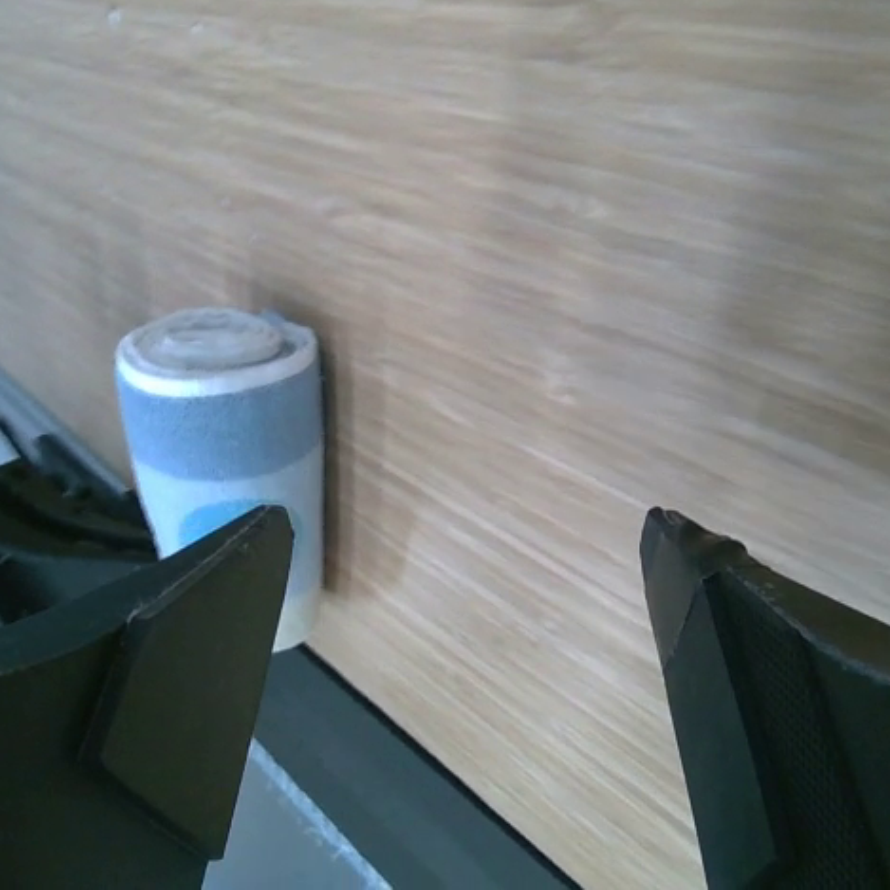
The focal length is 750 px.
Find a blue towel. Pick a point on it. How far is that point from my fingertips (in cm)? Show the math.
Where the fingertips would meet: at (463, 523), depth ~ 14.9 cm
Blue towel: at (219, 386), depth ~ 24.3 cm
Ahead = object depth - fingertip depth = 24.3 - 14.9 = 9.4 cm
Right of the fingertips ~ -8.2 cm
Down from the fingertips ~ -3.4 cm
Distance = sqrt(ahead**2 + right**2 + down**2) = sqrt(9.4**2 + (-8.2)**2 + (-3.4)**2) = 12.9 cm
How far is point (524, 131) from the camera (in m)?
0.190
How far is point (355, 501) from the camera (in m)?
0.297
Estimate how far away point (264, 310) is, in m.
0.298
